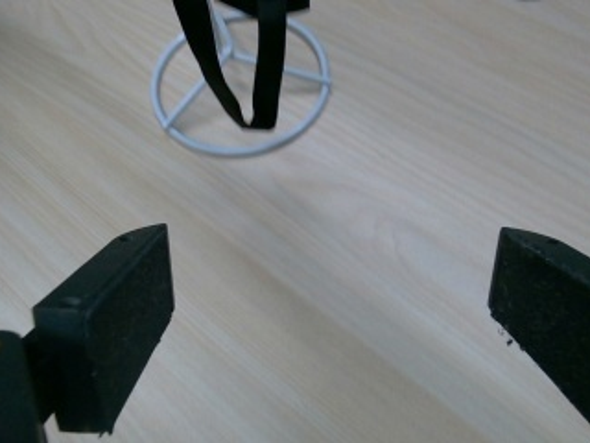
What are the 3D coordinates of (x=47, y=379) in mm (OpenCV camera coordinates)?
(-39, 25, 63)

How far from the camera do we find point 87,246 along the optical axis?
0.26 meters

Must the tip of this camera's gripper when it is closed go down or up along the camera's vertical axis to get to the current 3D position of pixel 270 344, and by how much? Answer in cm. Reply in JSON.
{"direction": "down", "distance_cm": 6.5}

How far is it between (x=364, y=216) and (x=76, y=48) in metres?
0.28

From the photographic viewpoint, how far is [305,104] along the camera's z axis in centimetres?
29.6

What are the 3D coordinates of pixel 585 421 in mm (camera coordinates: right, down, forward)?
(153, 105, 209)

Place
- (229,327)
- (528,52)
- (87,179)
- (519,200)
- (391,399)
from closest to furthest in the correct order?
(391,399)
(229,327)
(519,200)
(87,179)
(528,52)

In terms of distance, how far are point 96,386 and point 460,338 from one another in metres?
0.21

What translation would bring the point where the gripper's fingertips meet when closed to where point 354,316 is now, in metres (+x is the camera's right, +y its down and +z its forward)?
(0.026, 0.049, 0.123)

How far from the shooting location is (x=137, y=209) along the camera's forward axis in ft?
0.89

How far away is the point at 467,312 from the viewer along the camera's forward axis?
233mm

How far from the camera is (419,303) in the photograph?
0.24 metres

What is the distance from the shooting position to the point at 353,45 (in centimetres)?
31.6

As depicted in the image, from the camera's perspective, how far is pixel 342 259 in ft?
0.82

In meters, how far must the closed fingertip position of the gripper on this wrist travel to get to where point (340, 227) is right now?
0.15

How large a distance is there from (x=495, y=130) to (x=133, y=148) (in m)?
0.26

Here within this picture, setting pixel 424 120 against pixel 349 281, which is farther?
pixel 424 120

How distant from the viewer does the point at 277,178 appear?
274 millimetres

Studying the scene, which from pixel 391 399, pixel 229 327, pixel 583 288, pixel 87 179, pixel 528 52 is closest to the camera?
pixel 583 288

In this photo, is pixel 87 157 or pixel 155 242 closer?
pixel 155 242

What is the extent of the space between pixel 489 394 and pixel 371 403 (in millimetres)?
64

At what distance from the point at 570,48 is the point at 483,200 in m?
0.15

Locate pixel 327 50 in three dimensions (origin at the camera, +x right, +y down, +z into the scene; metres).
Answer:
(0.025, -0.135, 0.316)

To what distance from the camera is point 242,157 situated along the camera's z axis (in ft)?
0.92

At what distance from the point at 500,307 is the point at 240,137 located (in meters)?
0.23

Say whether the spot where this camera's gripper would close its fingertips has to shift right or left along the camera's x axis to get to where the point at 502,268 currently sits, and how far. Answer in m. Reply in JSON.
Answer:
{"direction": "right", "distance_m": 0.039}
